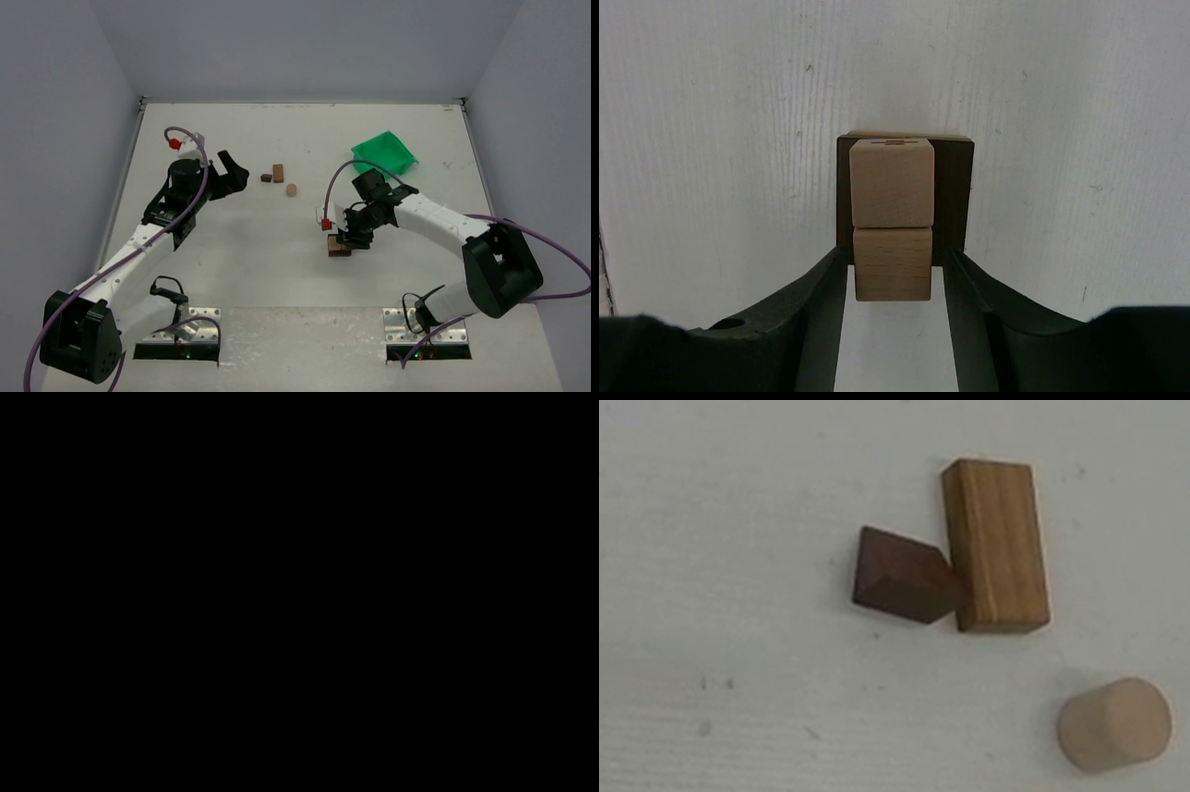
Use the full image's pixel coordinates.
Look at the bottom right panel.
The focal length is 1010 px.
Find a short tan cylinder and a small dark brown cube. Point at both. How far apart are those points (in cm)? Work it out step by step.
Short tan cylinder: pixel (1116, 726), depth ≈ 34.0 cm
Small dark brown cube: pixel (902, 576), depth ≈ 32.3 cm
Difference in the image plane ≈ 8.6 cm
Depth difference = 34.0 - 32.3 = 1.7 cm
Total distance = sqrt(difference in the image plane^2 + depth difference^2) = sqrt(8.6^2 + 1.7^2) = 8.8 cm
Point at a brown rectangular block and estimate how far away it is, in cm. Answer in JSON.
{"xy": [995, 543], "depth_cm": 34.7}
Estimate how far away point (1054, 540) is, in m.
0.378
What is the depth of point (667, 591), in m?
0.304
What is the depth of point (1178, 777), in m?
0.387
